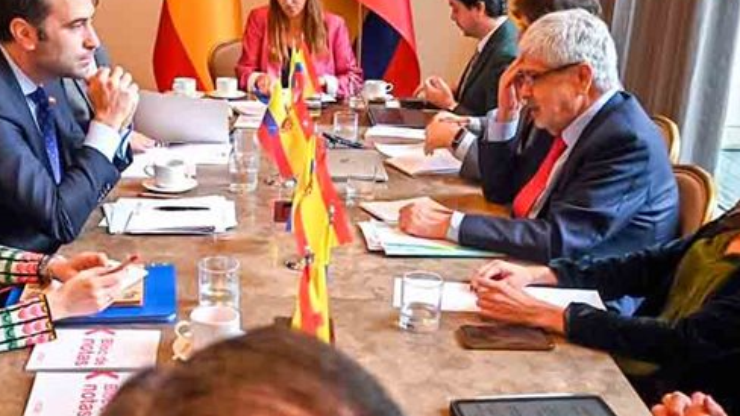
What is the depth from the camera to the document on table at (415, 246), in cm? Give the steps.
Opposite edges: (360, 221), (489, 257)
Real size parallel to the image plane: about 28.5 cm
Size in pixels = sqrt((489 - 360)^2 + (257 - 221)^2) = 134 px
Focal length: about 910 px
Distance from the camera = focal length * real size / size in pixels = 910 * 28.5 / 134 = 193.5 cm
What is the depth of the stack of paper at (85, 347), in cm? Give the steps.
Opposite edges: (30, 351), (159, 349)
Real size parallel to the image plane: about 19.9 cm
Size in pixels = sqrt((159 - 30)^2 + (351 - 349)^2) = 129 px
Distance from the camera = focal length * real size / size in pixels = 910 * 19.9 / 129 = 140.4 cm
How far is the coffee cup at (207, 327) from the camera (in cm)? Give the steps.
Opposite edges: (172, 344), (240, 314)
Real size parallel to the image plane: about 11.3 cm
Size in pixels = sqrt((240 - 172)^2 + (344 - 314)^2) = 74 px
Distance from the camera = focal length * real size / size in pixels = 910 * 11.3 / 74 = 139.0 cm
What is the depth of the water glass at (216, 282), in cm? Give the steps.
Opposite edges: (219, 255), (219, 304)
Real size parallel to the image plane: about 8.6 cm
Size in pixels = 304 - 255 = 49 px
Distance from the camera = focal length * real size / size in pixels = 910 * 8.6 / 49 = 159.7 cm
